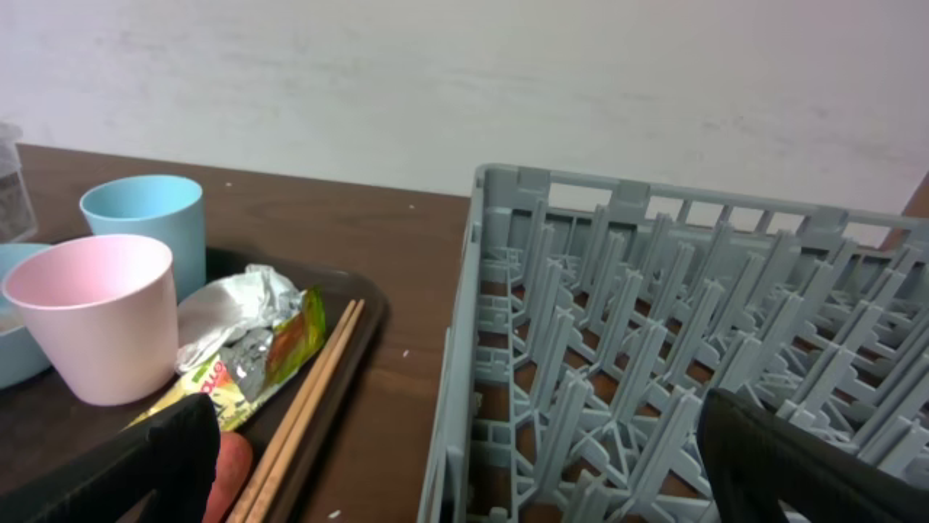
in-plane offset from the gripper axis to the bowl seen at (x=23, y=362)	Left: 26 centimetres, then down: 10 centimetres
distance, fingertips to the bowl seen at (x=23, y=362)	32 centimetres
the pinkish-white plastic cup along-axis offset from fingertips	13 centimetres
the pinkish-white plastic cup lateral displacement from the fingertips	Left: 20 centimetres
